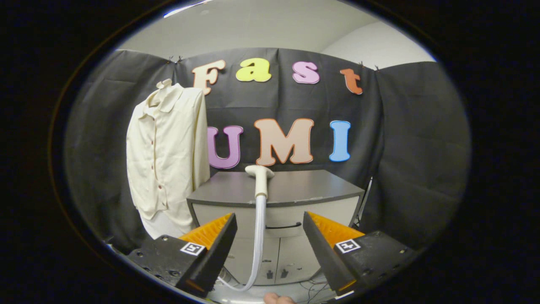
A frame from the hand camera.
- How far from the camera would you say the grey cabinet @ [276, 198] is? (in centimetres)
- Somewhere near 36.3 centimetres.
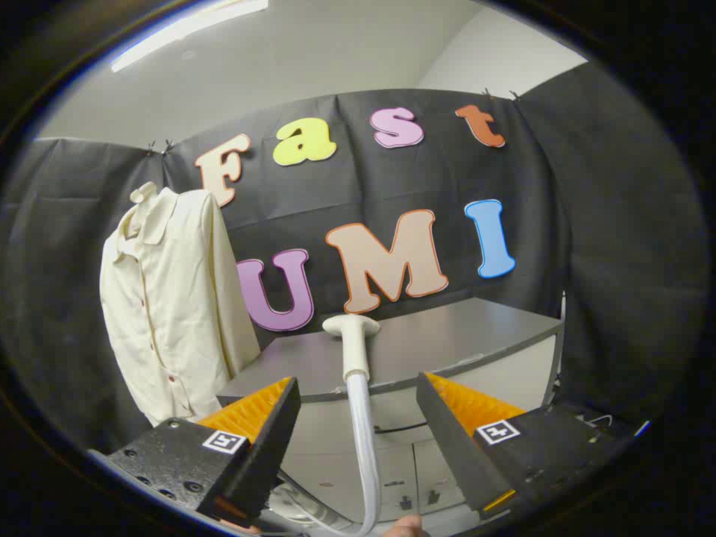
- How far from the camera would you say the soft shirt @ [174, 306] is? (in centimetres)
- Somewhere near 33.0 centimetres.
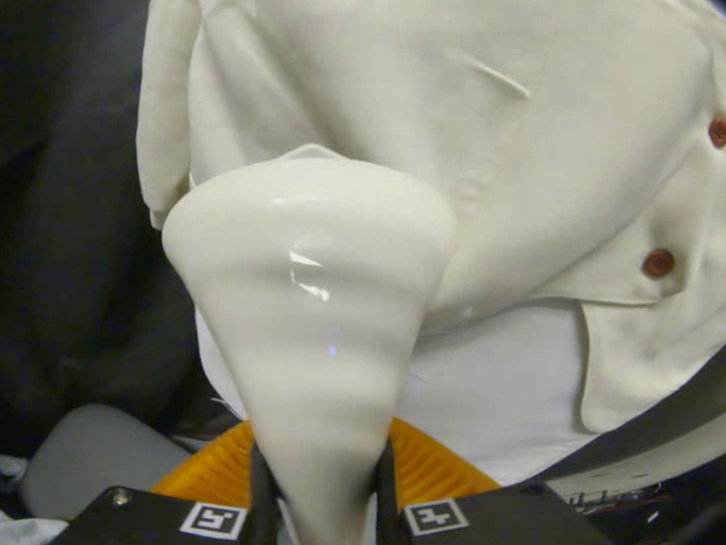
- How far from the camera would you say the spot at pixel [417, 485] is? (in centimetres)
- Somewhere near 8.1 centimetres.
